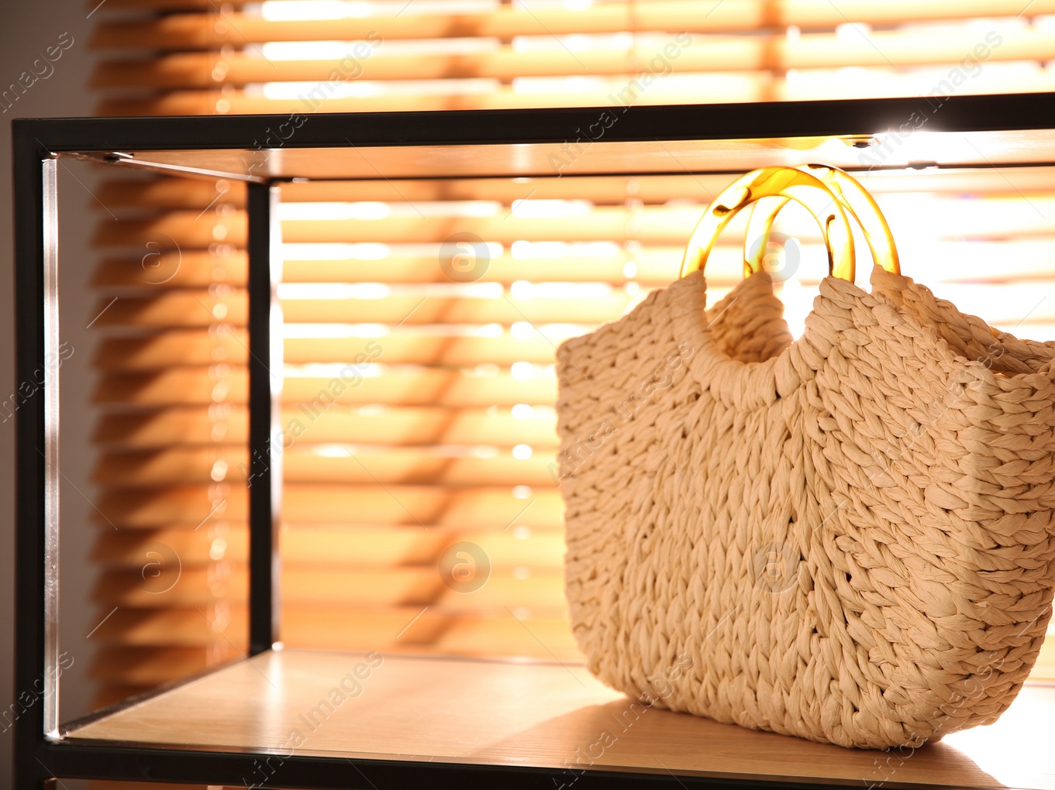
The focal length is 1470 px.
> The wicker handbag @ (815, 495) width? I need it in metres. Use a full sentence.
The width of the wicker handbag @ (815, 495) is 0.362 m.
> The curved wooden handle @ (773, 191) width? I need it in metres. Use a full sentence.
The width of the curved wooden handle @ (773, 191) is 0.106 m.
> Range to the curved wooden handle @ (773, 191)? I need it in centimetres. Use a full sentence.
From the lens, the curved wooden handle @ (773, 191) is about 106.5 cm away.
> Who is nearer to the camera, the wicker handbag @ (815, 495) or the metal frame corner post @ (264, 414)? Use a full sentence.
For the wicker handbag @ (815, 495) versus the metal frame corner post @ (264, 414), closer to the camera is the wicker handbag.
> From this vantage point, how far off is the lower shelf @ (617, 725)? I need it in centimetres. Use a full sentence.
The lower shelf @ (617, 725) is at a depth of 104.8 cm.
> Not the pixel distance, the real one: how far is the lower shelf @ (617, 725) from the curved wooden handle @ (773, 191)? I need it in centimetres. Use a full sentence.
As the crow flies, the lower shelf @ (617, 725) to the curved wooden handle @ (773, 191) is 40.0 cm.
